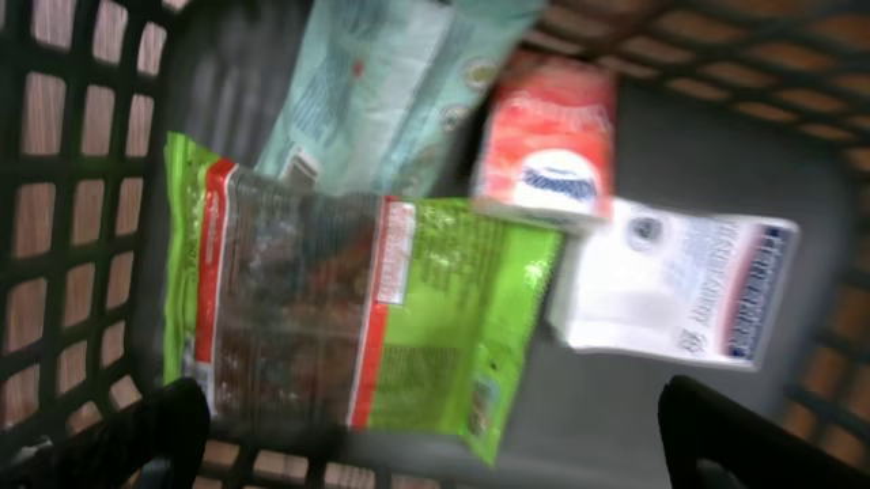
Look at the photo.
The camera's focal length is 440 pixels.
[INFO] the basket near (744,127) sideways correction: 0.157m right
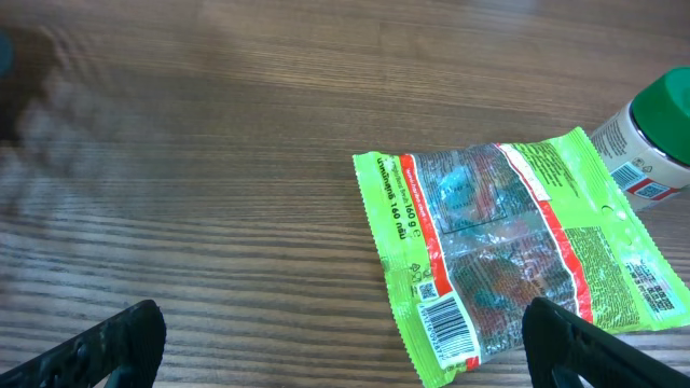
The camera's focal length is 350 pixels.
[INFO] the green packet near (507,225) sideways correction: 0.098m right
